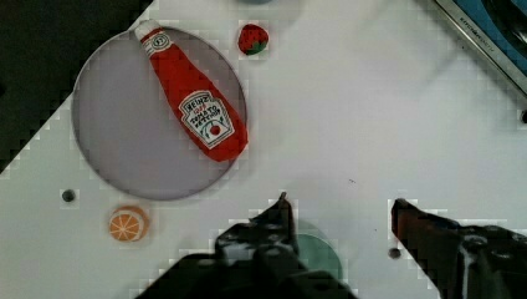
Q: Imagine sliding the ketchup bottle at x=208, y=116 to where the orange slice at x=128, y=221 is: how far left/right, up/down and forward/back does it go, by the camera's axes?
A: 12.4cm to the left / 15.0cm down / 4.6cm forward
Q: Is the orange slice too wide for fingers limited to a 3cm opening? (yes/no)
A: yes
